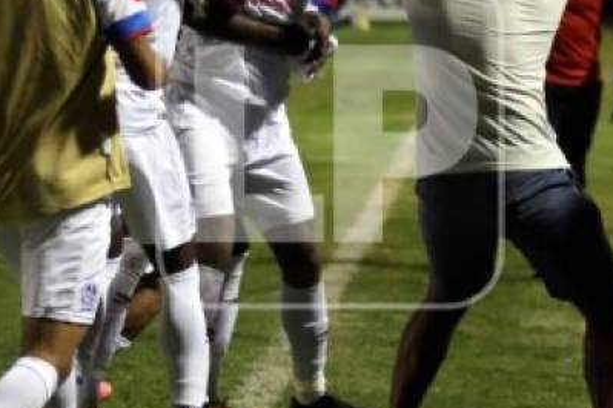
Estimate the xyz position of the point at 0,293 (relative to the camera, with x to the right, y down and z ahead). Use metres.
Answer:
(-1.65, 0.49, 28.25)

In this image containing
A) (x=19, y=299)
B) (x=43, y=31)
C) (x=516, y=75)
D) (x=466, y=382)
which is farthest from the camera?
(x=19, y=299)

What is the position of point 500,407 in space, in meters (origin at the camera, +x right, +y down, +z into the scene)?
(0.80, 0.84, 21.63)

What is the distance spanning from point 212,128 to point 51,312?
14.2ft

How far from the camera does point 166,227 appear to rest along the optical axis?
1814 centimetres

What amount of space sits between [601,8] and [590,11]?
370 mm

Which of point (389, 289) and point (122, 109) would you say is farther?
point (389, 289)

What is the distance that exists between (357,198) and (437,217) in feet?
66.8

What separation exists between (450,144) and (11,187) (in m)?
2.97

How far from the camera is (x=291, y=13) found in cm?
2017

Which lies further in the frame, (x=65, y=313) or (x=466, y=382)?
(x=466, y=382)

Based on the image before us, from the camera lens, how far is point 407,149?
150ft

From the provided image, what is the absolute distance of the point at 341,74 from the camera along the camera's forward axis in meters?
59.4

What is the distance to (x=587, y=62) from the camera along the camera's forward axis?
3009 cm

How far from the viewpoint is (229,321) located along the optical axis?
2093 cm

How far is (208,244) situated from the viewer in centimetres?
2017

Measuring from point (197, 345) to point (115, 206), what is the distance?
666mm

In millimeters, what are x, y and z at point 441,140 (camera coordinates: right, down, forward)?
(478, -225, 18469)

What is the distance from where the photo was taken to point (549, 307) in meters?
27.9

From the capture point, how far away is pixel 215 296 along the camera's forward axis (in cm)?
2042

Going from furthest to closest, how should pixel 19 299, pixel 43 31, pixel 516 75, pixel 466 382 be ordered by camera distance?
pixel 19 299
pixel 466 382
pixel 516 75
pixel 43 31

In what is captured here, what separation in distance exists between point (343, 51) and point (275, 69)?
1793 inches

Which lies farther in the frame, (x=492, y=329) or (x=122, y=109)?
(x=492, y=329)
